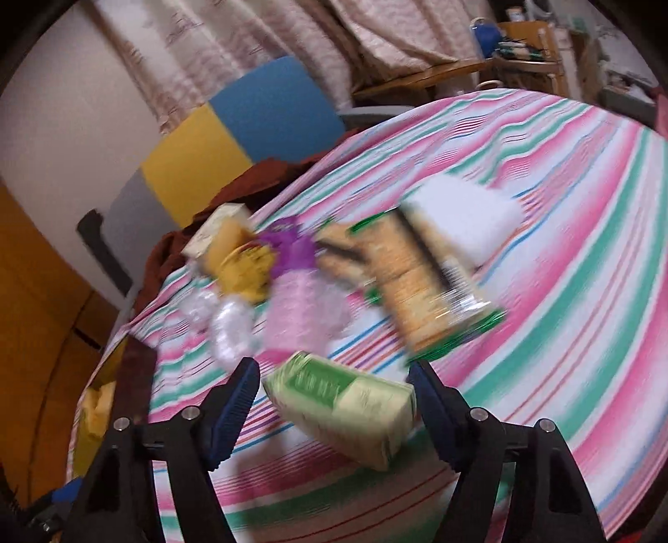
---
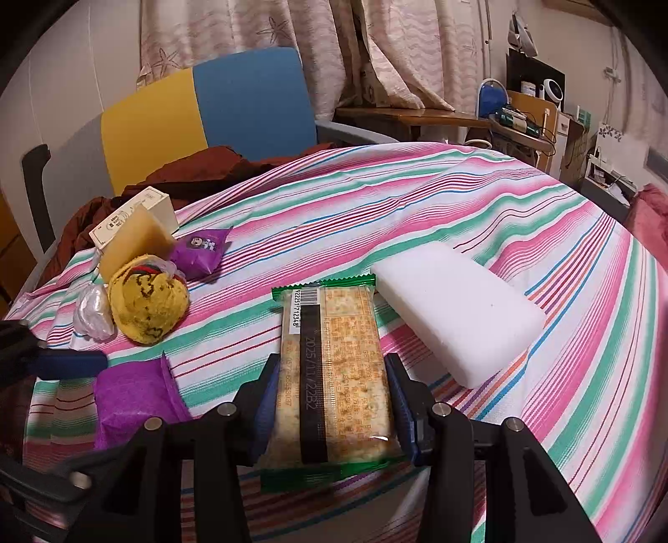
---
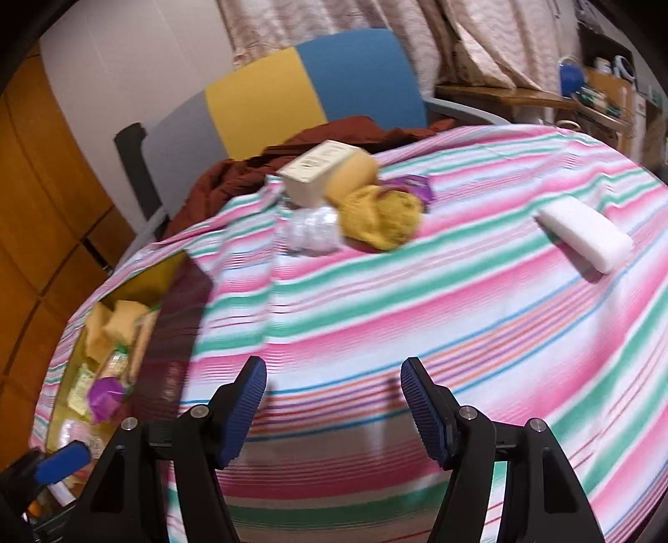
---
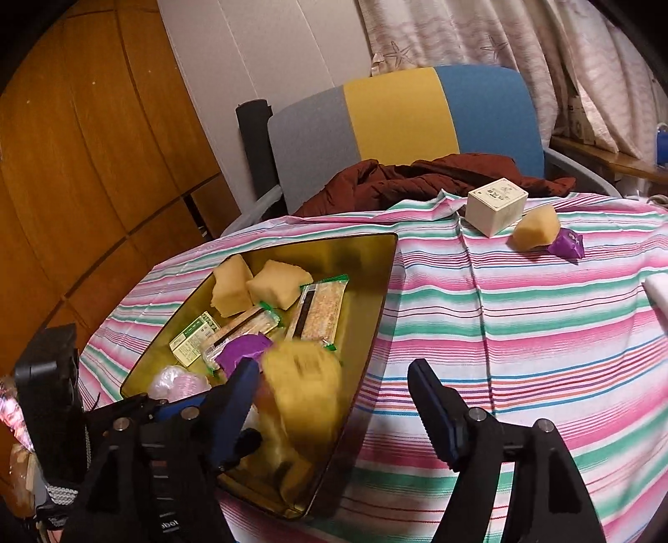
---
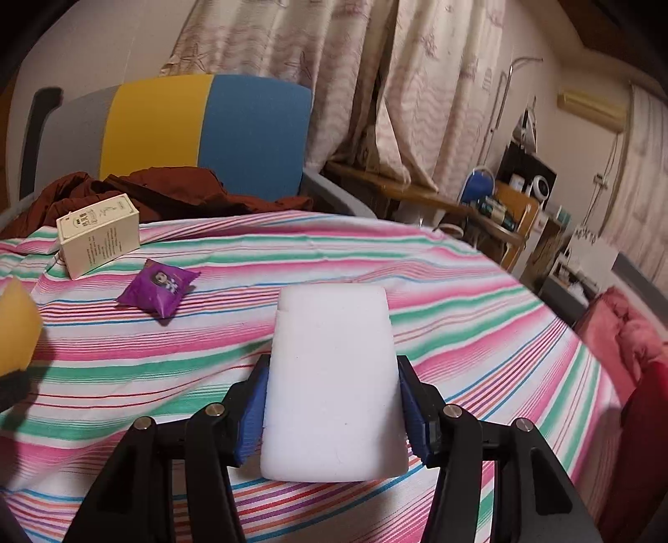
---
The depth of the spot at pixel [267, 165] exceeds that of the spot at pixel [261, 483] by 67.7cm.
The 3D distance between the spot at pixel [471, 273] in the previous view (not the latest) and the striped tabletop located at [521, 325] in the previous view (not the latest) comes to 8.9cm.
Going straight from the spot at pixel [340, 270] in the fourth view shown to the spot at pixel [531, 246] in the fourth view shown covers 25.4cm.
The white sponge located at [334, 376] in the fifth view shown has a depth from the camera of 10.4cm.
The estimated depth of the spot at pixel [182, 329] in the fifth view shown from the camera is 16.9cm.
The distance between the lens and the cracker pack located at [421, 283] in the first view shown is 13.4cm.
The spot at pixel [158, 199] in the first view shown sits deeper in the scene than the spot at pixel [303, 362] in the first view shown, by 67.7cm.
